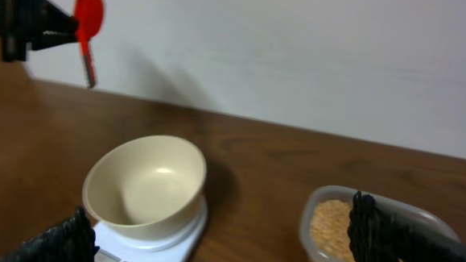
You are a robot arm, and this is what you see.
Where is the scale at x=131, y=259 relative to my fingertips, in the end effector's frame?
Left 114 mm, down 231 mm and forward 179 mm.

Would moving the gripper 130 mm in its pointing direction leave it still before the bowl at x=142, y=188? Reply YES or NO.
YES.

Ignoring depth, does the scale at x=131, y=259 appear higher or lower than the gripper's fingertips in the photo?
Lower.

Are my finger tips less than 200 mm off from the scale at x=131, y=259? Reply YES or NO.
NO.

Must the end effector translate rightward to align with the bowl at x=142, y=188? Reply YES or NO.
NO.

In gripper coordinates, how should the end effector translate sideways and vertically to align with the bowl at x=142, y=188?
Left 120 mm and down 187 mm.

